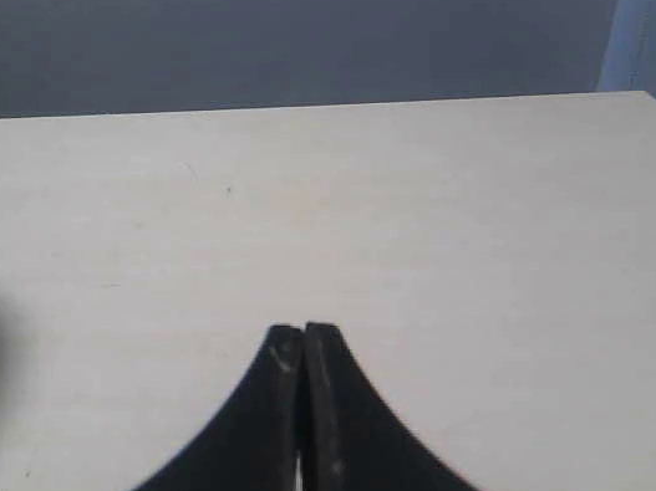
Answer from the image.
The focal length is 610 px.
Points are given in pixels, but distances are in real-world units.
Straight-line distance, point [325, 311] to point [371, 83]: 59.1 centimeters.
The distance from point [547, 419] to point [290, 250] is 19.2 centimeters.
Looking through the camera, point [547, 419] is about 31.4 centimeters away.
In this photo, of point [290, 250] and point [449, 417], the one closer to the camera is point [449, 417].
Point [325, 311] appears at a camera distance of 37.7 centimeters.
Taking depth into account, point [514, 46] and point [449, 417] are 69.0 centimeters apart.
